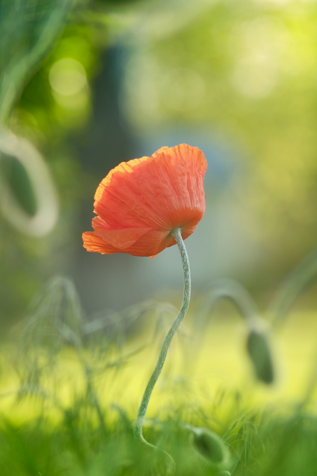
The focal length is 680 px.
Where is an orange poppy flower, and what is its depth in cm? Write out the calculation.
Location: (148, 202)
Edge pixels: (87, 250), (205, 159)
Size in the image = √((205 - 87)² + (250 - 159)²) = 149 px
True size ≈ 7.0 cm
Distance = focal length × true size / size in the image = 680 × 7.0 / 149 = 31.9 cm
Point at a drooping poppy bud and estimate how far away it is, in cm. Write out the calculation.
Location: (210, 447)
Edge pixels: (192, 427), (227, 465)
Size in the image = √((227 - 192)² + (465 - 427)²) = 52 px
True size ≈ 2.5 cm
Distance = focal length × true size / size in the image = 680 × 2.5 / 52 = 32.7 cm
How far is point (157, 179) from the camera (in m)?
0.319
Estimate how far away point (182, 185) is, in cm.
32.0
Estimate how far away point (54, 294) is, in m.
0.460
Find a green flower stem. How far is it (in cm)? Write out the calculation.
Location: (164, 348)
Edge pixels: (143, 445), (179, 228)
Size in the image = √((179 - 143)² + (445 - 228)²) = 220 px
True size ≈ 9.8 cm
Distance = focal length × true size / size in the image = 680 × 9.8 / 220 = 30.3 cm
